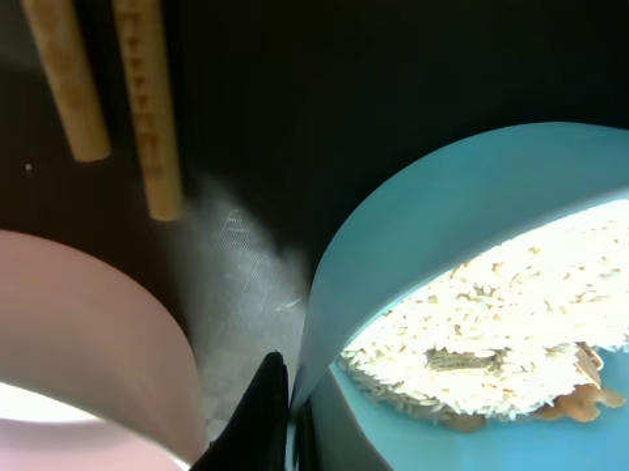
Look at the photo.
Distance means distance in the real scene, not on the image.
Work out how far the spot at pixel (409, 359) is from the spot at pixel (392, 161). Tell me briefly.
Roughly 55 mm.

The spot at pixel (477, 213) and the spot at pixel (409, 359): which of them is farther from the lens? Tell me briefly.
The farther one is the spot at pixel (409, 359).

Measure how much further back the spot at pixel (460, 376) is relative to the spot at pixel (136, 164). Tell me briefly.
That's about 31 mm.

